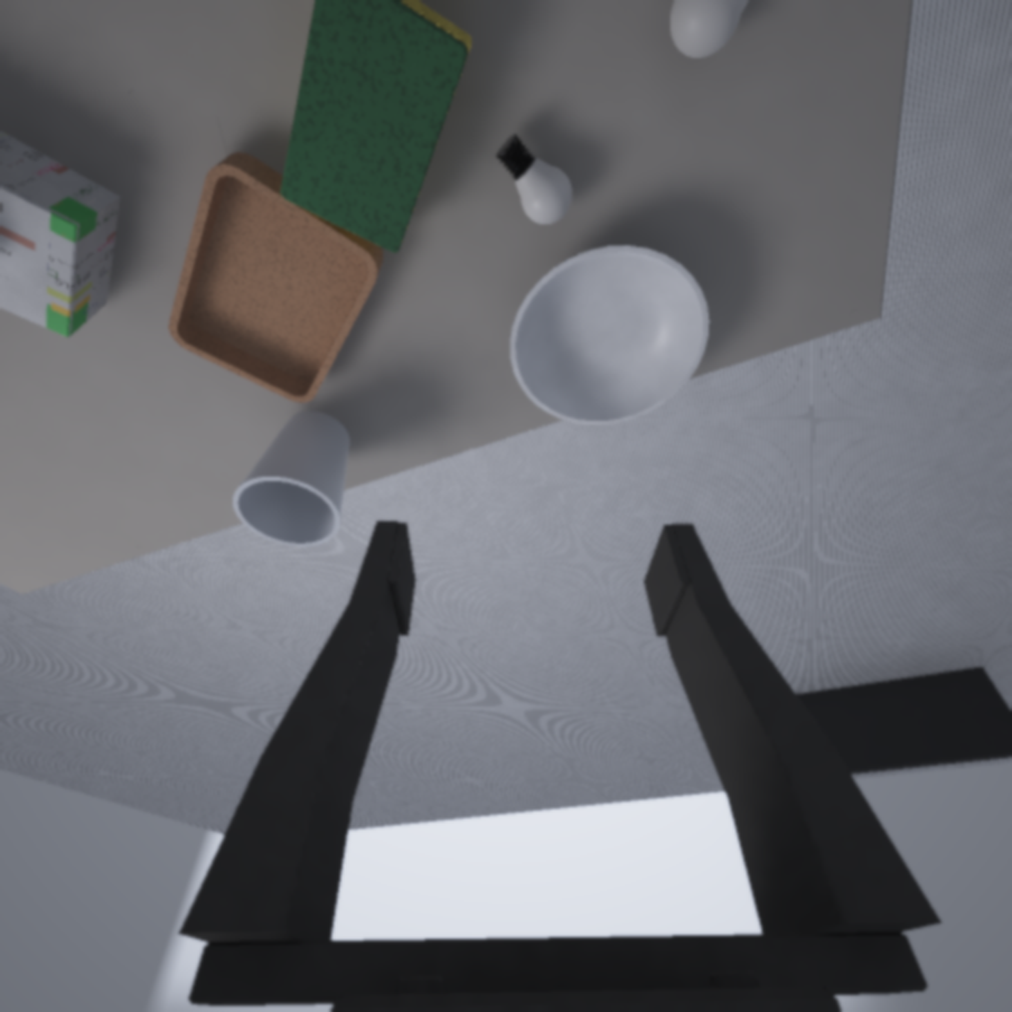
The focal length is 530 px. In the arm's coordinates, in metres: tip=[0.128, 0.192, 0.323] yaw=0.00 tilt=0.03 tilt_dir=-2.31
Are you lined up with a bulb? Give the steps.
Bulb: pixel (535, 183)
Where the gripper would land: (520, 205)
Gap right in the image ≈ 0.007 m
Gap up in the image ≈ 0.017 m
Image right, in the arm's axes = (cos(yaw), sin(yaw)) = (cos(0.00), sin(0.00)) = (1.000, 0.000)
Image up, in the arm's axes = (-sin(yaw), cos(yaw)) = (0.000, 1.000)
Move = gap right × image right + gap up × image up = 0.007 × (1.000, 0.000) + 0.017 × (0.000, 1.000) = (0.007, 0.017) m
Goal = tip + move = (0.128, 0.192) + (0.007, 0.017) = (0.135, 0.209) m
Distance to move = √(0.007² + 0.017²) = 0.018 m
Lined up (within 0.02 m)? 0.018 < 0.02, so yes
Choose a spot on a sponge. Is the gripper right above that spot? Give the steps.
Sponge: pixel (371, 112)
Where the gripper would land: (520, 205)
Gap right in the image ≈ -0.065 m
Gap up in the image ≈ 0.045 m
Image right, in the arm's axes = (cos(yaw), sin(yaw)) = (cos(0.00), sin(0.00)) = (1.000, 0.000)
Image up, in the arm's axes = (-sin(yaw), cos(yaw)) = (0.000, 1.000)
Move = gap right × image right + gap up × image up = -0.065 × (1.000, 0.000) + 0.045 × (0.000, 1.000) = (-0.065, 0.045) m
Goal = tip + move = (0.128, 0.192) + (-0.065, 0.045) = (0.063, 0.237) m
Distance to move = √((-0.065)² + 0.045²) = 0.079 m
Lined up (within 0.02 m)? 0.079 ≥ 0.02, so no
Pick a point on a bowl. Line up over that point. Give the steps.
Bowl: pixel (609, 335)
Where the gripper would land: (520, 205)
Gap right in the image ≈ 0.059 m
Gap up in the image ≈ -0.071 m
Image right, in the arm's axes = (cos(yaw), sin(yaw)) = (cos(0.00), sin(0.00)) = (1.000, 0.000)
Image up, in the arm's axes = (-sin(yaw), cos(yaw)) = (0.000, 1.000)
Move = gap right × image right + gap up × image up = 0.059 × (1.000, 0.000) + (-0.071) × (0.000, 1.000) = (0.059, -0.071) m
Goal = tip + move = (0.128, 0.192) + (0.059, -0.071) = (0.187, 0.121) m
Distance to move = √(0.059² + (-0.071)²) = 0.092 m
Lined up to begin with (within 0.02 m)? 0.092 ≥ 0.02, so no
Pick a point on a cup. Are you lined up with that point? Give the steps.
Cup: pixel (306, 463)
Where the gripper would land: (520, 205)
Gap right in the image ≈ -0.130 m
Gap up in the image ≈ -0.133 m
Image right, in the arm's axes = (cos(yaw), sin(yaw)) = (cos(0.00), sin(0.00)) = (1.000, 0.000)
Image up, in the arm's axes = (-sin(yaw), cos(yaw)) = (0.000, 1.000)
Move = gap right × image right + gap up × image up = -0.130 × (1.000, 0.000) + (-0.133) × (0.000, 1.000) = (-0.130, -0.133) m
Goal = tip + move = (0.128, 0.192) + (-0.130, -0.133) = (-0.002, 0.059) m
Distance to move = √((-0.130)² + (-0.133)²) = 0.186 m
Lined up (within 0.02 m)? 0.186 ≥ 0.02, so no
